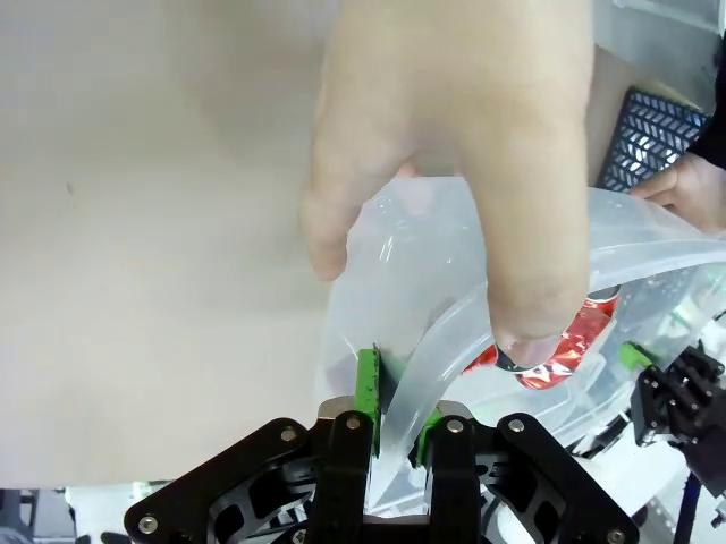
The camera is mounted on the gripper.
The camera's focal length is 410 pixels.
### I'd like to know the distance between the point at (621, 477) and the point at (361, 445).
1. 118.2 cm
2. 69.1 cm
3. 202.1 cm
3.

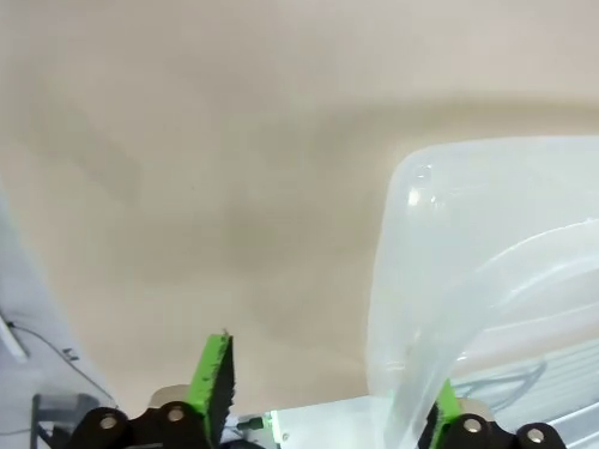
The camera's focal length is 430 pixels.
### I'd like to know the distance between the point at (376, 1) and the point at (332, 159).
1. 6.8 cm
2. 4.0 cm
1.

